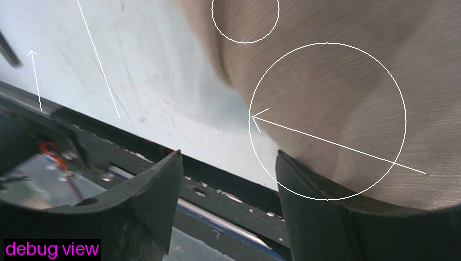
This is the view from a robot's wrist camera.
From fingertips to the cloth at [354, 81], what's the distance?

Approx. 8.2 cm

